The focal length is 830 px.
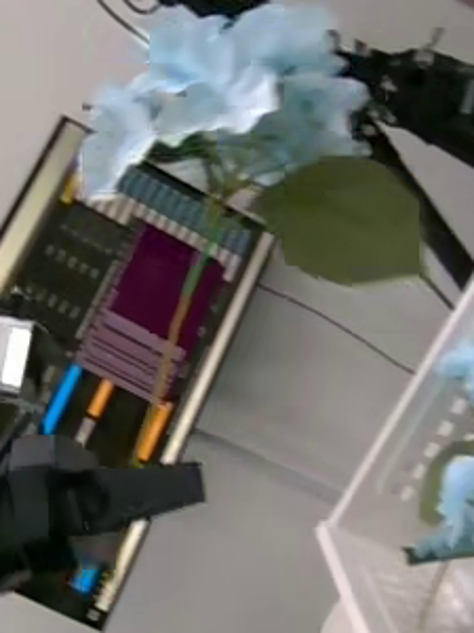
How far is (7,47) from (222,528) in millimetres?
1439

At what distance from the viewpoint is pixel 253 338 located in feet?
7.503

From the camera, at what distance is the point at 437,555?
25.15 inches

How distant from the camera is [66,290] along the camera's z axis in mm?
1967

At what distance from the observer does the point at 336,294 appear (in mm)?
2283

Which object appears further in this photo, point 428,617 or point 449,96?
point 449,96

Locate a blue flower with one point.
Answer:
(220,96)

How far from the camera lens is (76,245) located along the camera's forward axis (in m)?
1.995

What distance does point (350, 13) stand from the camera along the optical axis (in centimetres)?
222.8

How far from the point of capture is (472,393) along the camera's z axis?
2.400 feet

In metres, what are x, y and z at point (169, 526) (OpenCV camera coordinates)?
(-0.197, 0.613, 2.369)

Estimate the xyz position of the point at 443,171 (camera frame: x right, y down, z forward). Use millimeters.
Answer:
(539, -374, 2276)

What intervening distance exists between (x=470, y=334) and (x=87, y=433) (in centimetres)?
127.6

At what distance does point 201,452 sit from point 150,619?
22.22 inches

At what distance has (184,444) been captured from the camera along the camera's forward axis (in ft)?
6.517

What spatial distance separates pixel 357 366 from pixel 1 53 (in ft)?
4.118

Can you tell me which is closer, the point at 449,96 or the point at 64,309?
the point at 449,96

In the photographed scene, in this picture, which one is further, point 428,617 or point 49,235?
point 49,235
